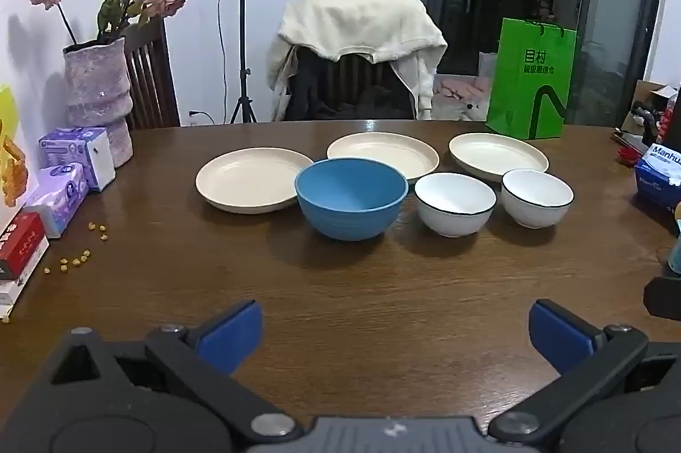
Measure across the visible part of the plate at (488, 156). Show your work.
Actual size ~ 20.0 cm
Opposite edges: (449, 148), (548, 168)
Size in pixels = sqrt((548 - 449)**2 + (168 - 148)**2) = 101 px
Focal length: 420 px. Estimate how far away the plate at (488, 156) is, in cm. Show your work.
Depth = focal length * actual size / size in pixels = 420 * 20.0 / 101 = 83.2 cm
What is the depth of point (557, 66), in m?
0.899
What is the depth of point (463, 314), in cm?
46.3
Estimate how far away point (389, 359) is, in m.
0.400
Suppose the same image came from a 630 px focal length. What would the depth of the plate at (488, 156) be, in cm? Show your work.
Depth = focal length * actual size / size in pixels = 630 * 20.0 / 101 = 124.8 cm
